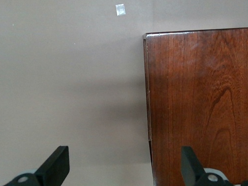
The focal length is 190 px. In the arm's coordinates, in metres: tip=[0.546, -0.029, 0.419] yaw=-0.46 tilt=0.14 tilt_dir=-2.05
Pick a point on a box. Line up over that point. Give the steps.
Box: at (212, 106)
Spot straight below the gripper: (134, 68)
Gap right in the picture ≈ 0.160 m
Gap up in the picture ≈ -0.047 m
Picture right, in the arm's axes = (cos(yaw), sin(yaw)) = (cos(-0.46), sin(-0.46)) = (0.896, -0.444)
Picture up, in the arm's axes = (-sin(yaw), cos(yaw)) = (0.444, 0.896)
Move = gap right × picture right + gap up × picture up = 0.160 × (0.896, -0.444) + (-0.047) × (0.444, 0.896) = (0.122, -0.113) m
New position = tip + move = (0.546, -0.029) + (0.122, -0.113) = (0.668, -0.142) m
Distance to move = √(0.122² + (-0.113)²) = 0.166 m
Lined up before the move (within 0.02 m)? 0.166 ≥ 0.02, so no
